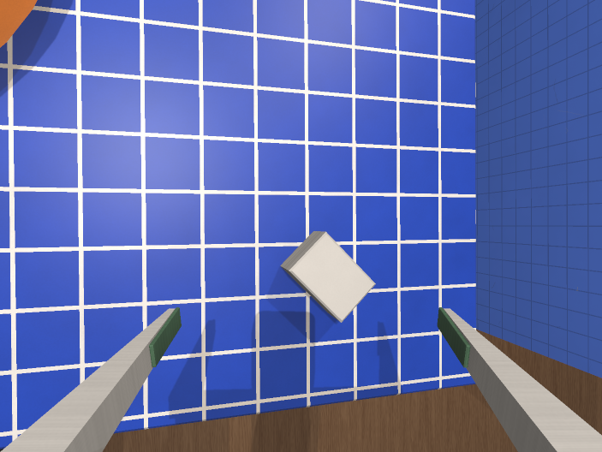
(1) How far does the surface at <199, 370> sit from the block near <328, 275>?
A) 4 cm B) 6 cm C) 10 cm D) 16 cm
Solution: C)
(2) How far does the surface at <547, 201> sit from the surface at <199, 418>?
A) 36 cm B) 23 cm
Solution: A)
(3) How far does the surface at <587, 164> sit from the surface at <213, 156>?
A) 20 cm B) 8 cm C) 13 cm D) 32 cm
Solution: D)
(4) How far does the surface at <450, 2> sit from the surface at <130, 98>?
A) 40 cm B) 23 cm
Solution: B)
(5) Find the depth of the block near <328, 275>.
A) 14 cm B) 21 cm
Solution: B)
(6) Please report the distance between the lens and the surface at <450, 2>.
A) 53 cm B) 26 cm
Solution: B)
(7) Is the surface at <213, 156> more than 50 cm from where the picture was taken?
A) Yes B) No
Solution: B)
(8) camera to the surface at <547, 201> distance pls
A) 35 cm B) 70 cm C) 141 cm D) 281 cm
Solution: A)
